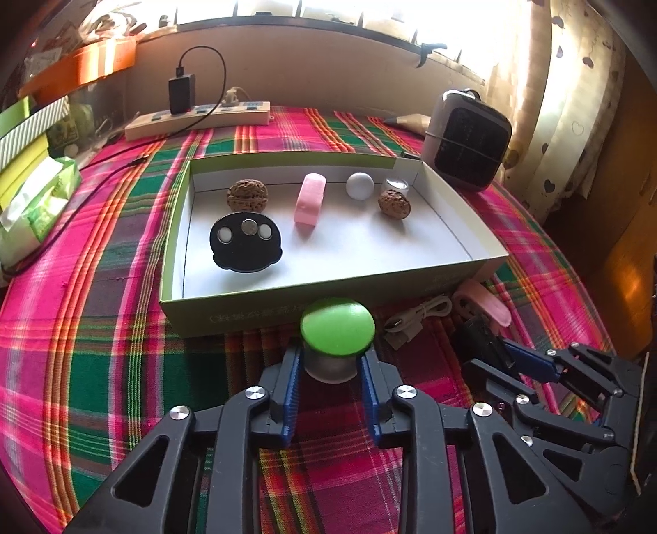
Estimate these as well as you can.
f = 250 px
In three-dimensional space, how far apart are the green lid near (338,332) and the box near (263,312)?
The 3D distance between the green lid near (338,332) and the box near (263,312) comes to 4.0 cm.
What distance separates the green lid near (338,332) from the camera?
Looking through the camera, the green lid near (338,332) is about 10.6 cm away.
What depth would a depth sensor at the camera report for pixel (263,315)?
Relative to the camera, pixel (263,315) sits at a depth of 12.5 cm.
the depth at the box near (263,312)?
The distance between the lens and the box near (263,312) is 12.3 cm.
